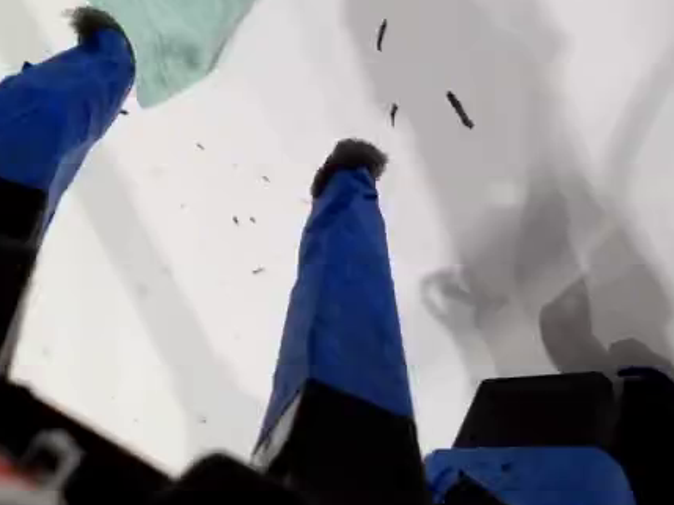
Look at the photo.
shallower of the surface at column 128, row 148 and the surface at column 671, row 305: surface at column 671, row 305
the surface at column 410, row 137 depth from viewpoint (millimeters): 290
straight-line distance the surface at column 627, row 24 to the surface at column 671, row 305 (millimeters): 98
the surface at column 627, row 24 distance from lens (millimeters): 248
nearest to cam (the surface at column 569, row 161|the surface at column 162, row 381): surface at column 569, row 161
estimated depth of the surface at column 289, row 205 (millimeters): 320
